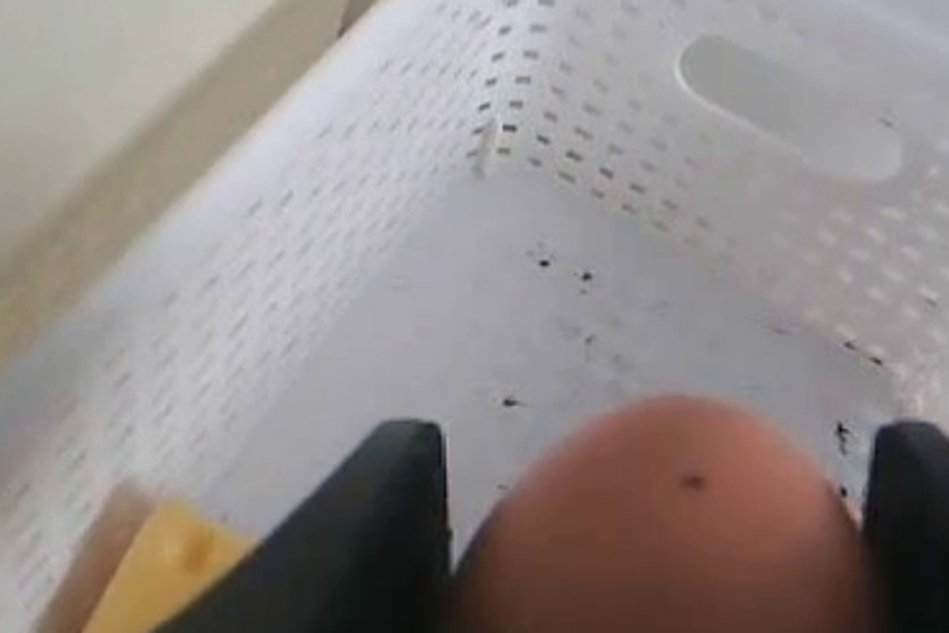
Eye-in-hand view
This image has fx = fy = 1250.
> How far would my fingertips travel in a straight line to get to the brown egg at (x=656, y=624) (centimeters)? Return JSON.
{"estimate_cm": 2.8}
